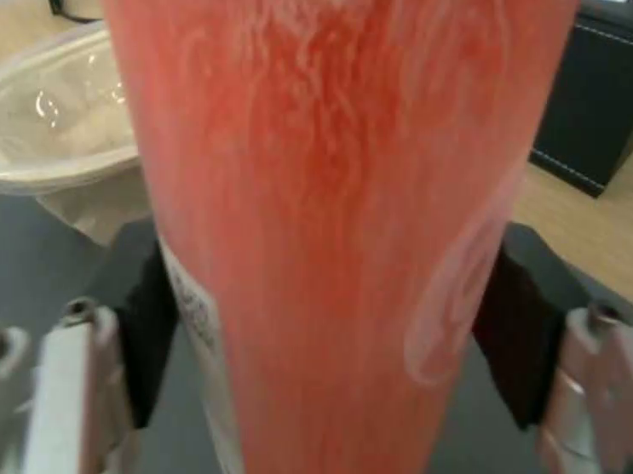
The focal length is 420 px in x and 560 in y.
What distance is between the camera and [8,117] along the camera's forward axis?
0.747 feet

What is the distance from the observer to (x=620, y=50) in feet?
0.936

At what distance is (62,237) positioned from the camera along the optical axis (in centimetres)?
25.5

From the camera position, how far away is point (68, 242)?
0.252m

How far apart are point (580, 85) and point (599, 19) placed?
34mm

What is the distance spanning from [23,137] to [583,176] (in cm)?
38.7

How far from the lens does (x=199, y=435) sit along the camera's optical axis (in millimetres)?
190

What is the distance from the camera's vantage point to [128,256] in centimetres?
9.8

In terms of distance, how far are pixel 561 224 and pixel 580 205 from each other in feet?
0.094

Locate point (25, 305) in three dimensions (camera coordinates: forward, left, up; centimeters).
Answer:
(22.3, 16.6, -3.0)

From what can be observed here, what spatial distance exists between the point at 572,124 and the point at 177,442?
1.032ft

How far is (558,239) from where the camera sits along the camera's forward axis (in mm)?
290

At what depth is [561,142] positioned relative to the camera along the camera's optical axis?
1.072 ft

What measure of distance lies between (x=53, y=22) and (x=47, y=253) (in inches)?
12.65

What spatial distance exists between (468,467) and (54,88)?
0.945ft

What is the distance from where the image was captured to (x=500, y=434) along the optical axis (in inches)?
7.90

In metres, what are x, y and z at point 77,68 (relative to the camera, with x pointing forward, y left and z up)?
(0.265, 0.164, 0.087)

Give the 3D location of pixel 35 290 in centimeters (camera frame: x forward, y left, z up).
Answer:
(23.0, 16.5, -2.4)
